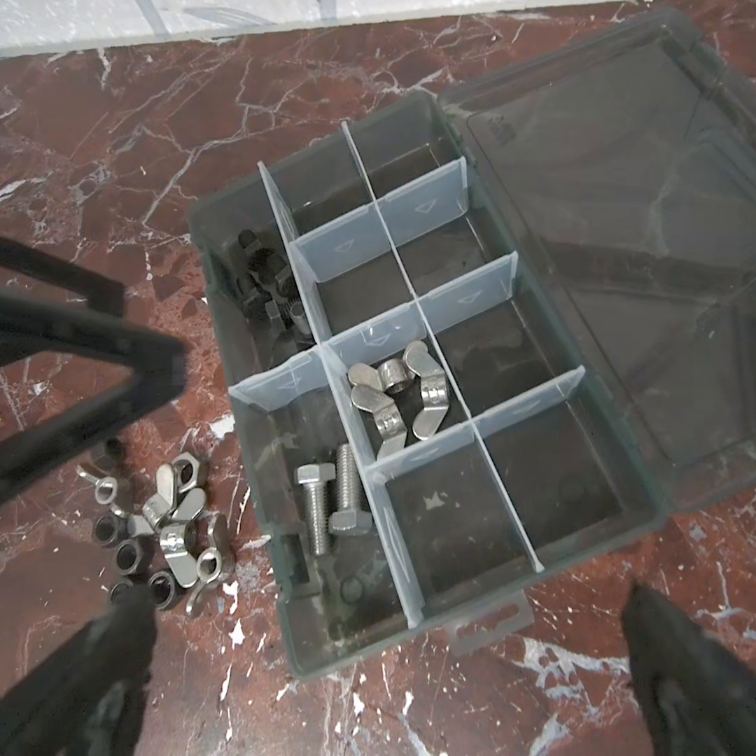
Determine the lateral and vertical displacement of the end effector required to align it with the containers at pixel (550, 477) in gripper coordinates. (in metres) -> Right: 0.101 m and down: 0.108 m.
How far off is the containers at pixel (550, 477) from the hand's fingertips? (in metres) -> 0.213 m.
